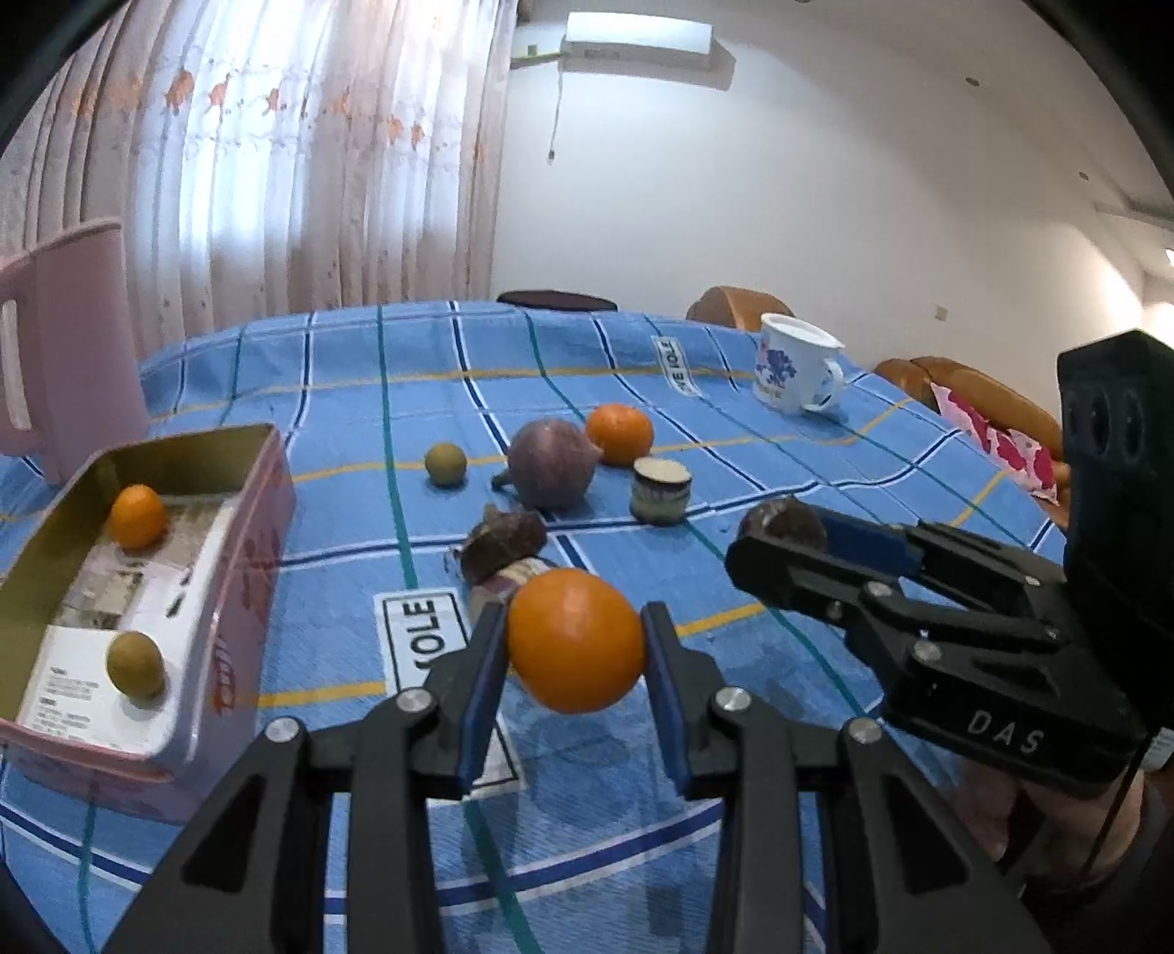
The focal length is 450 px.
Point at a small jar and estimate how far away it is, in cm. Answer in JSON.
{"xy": [662, 485], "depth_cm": 23.8}
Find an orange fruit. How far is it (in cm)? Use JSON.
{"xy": [577, 637], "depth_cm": 10.0}
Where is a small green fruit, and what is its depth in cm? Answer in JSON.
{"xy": [446, 461], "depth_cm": 25.1}
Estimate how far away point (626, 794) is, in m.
0.119
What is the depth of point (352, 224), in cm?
115.4
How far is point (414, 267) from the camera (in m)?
1.658
